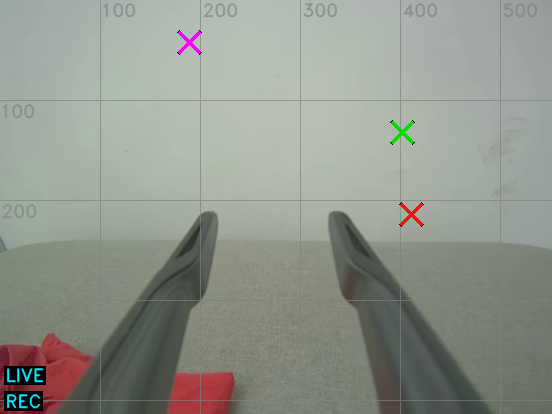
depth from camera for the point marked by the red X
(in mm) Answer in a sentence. The z-distance from the camera to the point marked by the red X is 642 mm.
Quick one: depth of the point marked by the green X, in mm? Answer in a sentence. The depth of the point marked by the green X is 585 mm.
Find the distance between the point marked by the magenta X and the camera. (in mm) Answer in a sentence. Along the camera's viewing axis, the point marked by the magenta X is 592 mm out.
